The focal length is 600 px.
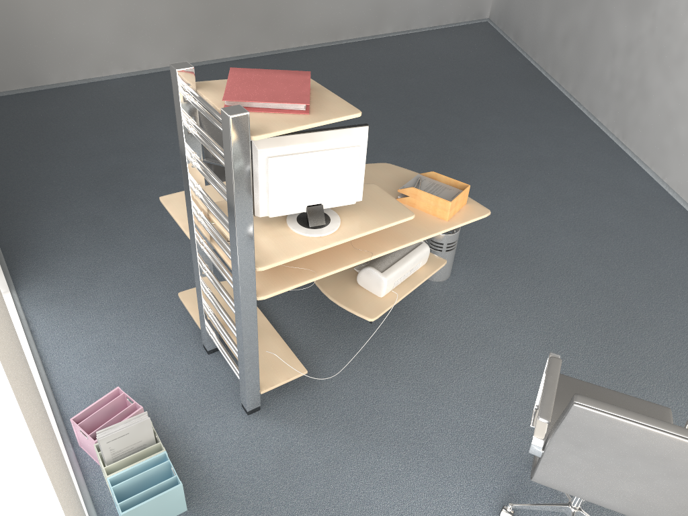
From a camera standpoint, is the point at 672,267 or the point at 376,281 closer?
the point at 376,281

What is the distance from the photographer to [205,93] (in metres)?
2.33

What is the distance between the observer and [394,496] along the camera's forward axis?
2.62 metres

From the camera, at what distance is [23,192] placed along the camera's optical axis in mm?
4370

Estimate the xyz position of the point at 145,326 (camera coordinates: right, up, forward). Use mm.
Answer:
(-1119, -385, 3360)

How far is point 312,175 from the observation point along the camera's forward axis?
2.56 m

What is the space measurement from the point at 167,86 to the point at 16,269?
9.99ft

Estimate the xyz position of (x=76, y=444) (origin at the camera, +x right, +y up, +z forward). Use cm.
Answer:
(-122, -85, 273)

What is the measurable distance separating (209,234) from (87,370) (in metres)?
1.03

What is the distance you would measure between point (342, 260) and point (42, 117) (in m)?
3.98

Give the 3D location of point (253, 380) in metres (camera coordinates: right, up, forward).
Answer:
(-0.42, -0.57, 2.79)

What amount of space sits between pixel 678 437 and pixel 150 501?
1.88 metres

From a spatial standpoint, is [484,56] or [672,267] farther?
[484,56]

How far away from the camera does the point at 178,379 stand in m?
3.07

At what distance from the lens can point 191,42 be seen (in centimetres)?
646

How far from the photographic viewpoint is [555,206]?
184 inches

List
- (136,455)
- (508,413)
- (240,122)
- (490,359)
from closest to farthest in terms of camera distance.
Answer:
1. (240,122)
2. (136,455)
3. (508,413)
4. (490,359)

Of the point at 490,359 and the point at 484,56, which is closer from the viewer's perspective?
the point at 490,359

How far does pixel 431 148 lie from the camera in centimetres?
535

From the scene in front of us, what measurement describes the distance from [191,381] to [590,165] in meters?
3.97

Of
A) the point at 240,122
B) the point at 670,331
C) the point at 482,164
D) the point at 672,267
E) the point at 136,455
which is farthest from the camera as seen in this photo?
the point at 482,164

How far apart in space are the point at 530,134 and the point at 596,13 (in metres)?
1.51

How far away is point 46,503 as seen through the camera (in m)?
0.56
